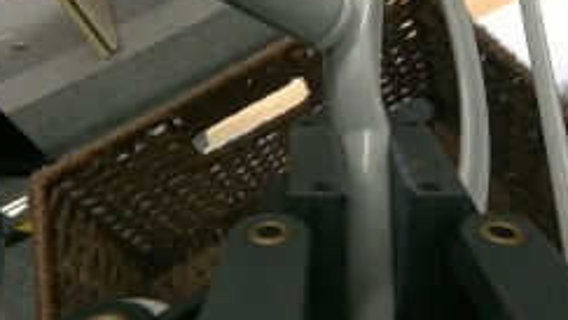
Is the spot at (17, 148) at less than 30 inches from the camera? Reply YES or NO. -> NO
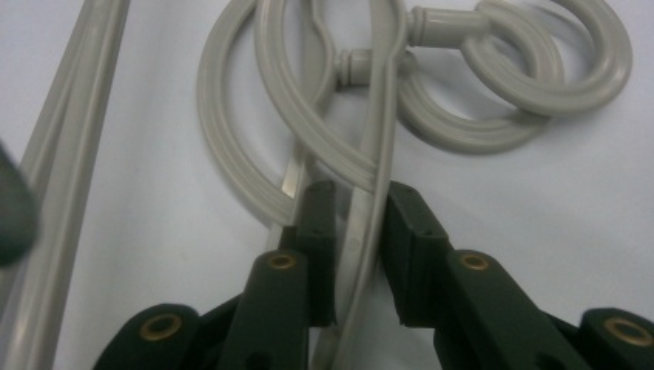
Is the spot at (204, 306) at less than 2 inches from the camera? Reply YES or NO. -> NO
